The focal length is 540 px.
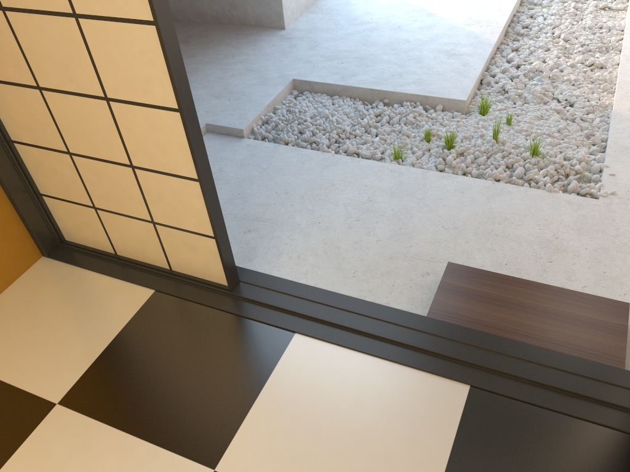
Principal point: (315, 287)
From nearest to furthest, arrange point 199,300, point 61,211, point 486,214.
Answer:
point 199,300 → point 61,211 → point 486,214

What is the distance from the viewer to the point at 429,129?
10.4 feet

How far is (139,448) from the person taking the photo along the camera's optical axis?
70.2 inches

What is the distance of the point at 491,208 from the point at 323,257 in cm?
89

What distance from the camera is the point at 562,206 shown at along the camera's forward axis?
8.76ft

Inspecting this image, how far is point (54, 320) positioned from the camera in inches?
87.5

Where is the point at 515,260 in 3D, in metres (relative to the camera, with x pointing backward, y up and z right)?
(-2.44, 0.12, 0.90)

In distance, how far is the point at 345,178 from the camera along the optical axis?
2981 mm

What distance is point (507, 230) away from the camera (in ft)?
8.46

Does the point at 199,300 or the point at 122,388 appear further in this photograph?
the point at 199,300

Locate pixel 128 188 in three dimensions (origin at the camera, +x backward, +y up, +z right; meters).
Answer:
(-2.07, 0.37, -0.71)

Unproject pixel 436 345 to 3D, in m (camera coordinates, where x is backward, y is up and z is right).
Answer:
(-1.96, -0.21, 0.44)

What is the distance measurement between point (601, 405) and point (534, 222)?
43.4 inches

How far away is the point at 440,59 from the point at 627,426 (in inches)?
114

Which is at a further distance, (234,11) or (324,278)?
(234,11)

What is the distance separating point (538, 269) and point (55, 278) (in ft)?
6.98

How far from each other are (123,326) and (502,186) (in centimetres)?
198

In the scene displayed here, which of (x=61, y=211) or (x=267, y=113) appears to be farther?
(x=267, y=113)

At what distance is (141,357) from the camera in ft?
6.72

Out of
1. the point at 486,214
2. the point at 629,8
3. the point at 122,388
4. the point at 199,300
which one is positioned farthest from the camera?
the point at 629,8

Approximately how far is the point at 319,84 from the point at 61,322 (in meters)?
2.38

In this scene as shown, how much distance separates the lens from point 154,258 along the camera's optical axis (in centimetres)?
233

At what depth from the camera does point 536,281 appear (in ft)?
7.67
